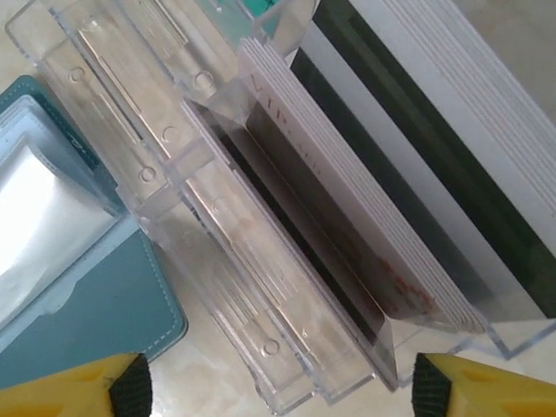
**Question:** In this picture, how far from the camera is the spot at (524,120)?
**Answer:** approx. 8.7 cm

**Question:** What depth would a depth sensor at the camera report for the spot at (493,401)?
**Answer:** approx. 6.9 cm

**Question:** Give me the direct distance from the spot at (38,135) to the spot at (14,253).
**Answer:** approx. 5.3 cm

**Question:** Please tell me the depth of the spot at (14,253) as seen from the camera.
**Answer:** approx. 19.2 cm

